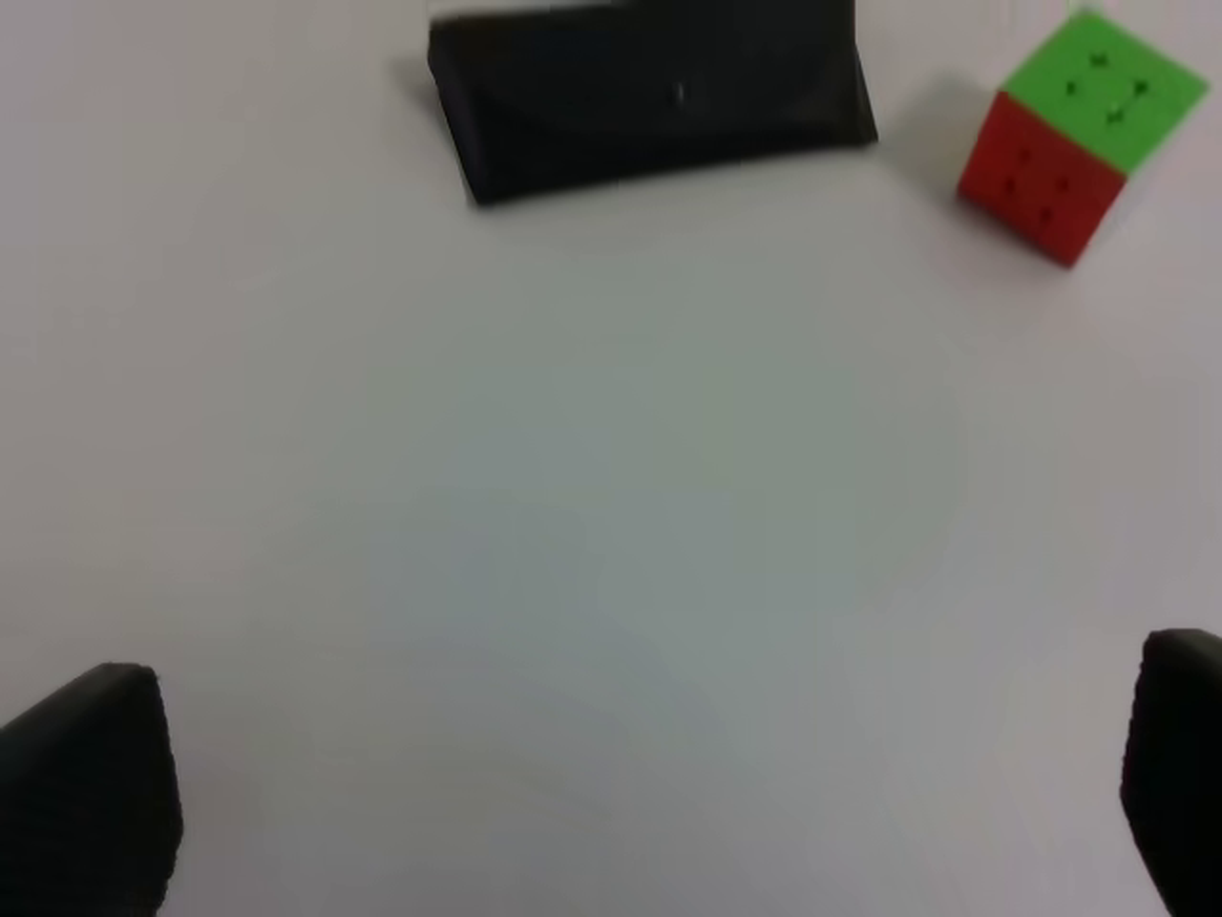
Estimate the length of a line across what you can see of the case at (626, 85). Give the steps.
True size ≈ 14.8 cm
Edges: (446, 114), (857, 49)
Size in the image = √((857 − 446)² + (114 − 49)²) = 416 px
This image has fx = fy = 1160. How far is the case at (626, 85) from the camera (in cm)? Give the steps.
Depth = focal length × true size ÷ size in the image = 1160 × 14.8 ÷ 416 = 41.3 cm
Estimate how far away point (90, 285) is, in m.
0.392
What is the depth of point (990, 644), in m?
0.345
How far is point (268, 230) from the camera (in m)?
0.402
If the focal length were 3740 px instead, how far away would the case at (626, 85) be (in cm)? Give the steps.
Depth = focal length × true size ÷ size in the image = 3740 × 14.8 ÷ 416 = 133.1 cm
